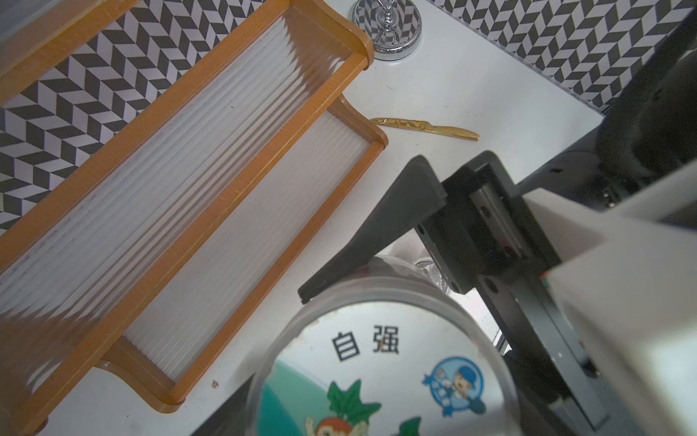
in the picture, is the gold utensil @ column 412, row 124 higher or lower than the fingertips In the picture, the gold utensil @ column 412, row 124 appears higher than the fingertips.
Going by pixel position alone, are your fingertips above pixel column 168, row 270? No.
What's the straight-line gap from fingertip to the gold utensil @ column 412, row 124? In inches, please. The fingertips are 17.7 inches from the gold utensil @ column 412, row 124.
